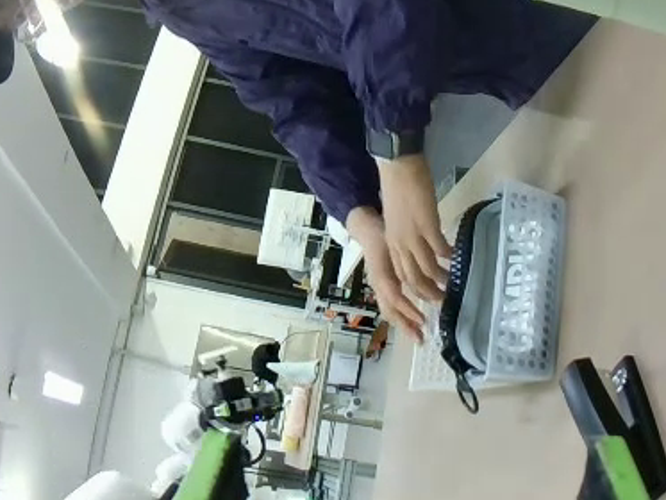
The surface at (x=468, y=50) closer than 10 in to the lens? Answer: no
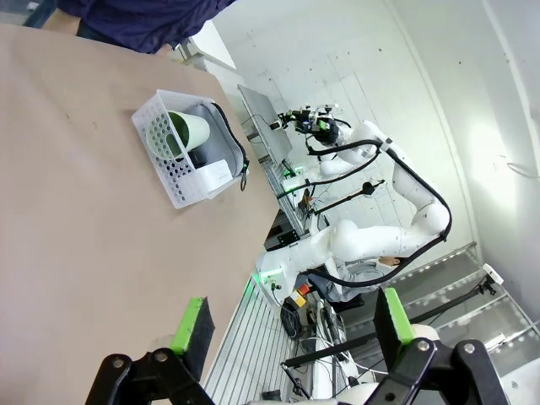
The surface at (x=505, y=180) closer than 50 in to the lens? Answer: no
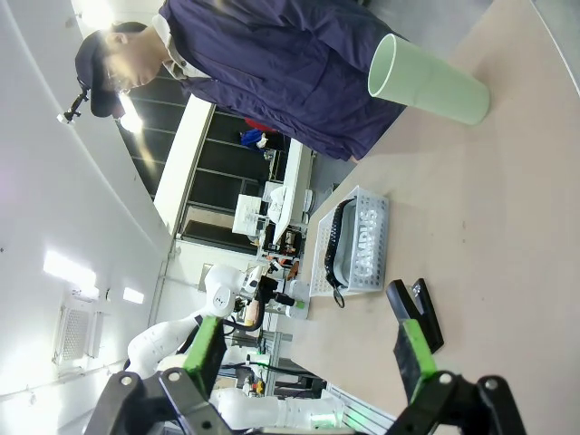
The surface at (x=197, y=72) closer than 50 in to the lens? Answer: yes
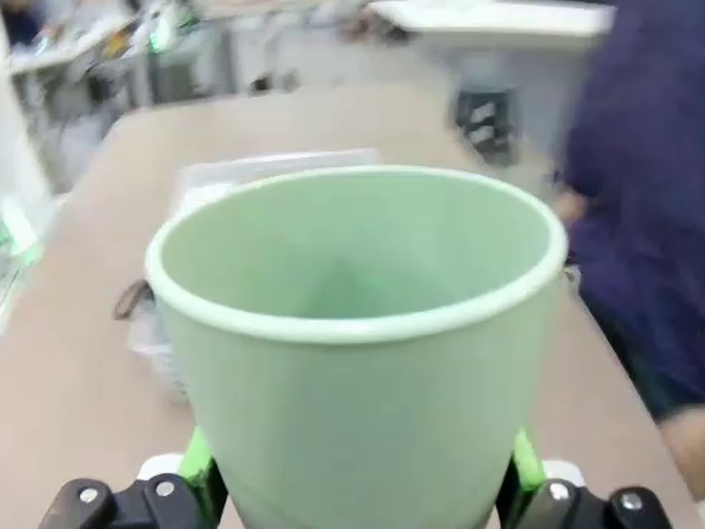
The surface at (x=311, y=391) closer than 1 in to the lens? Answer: no
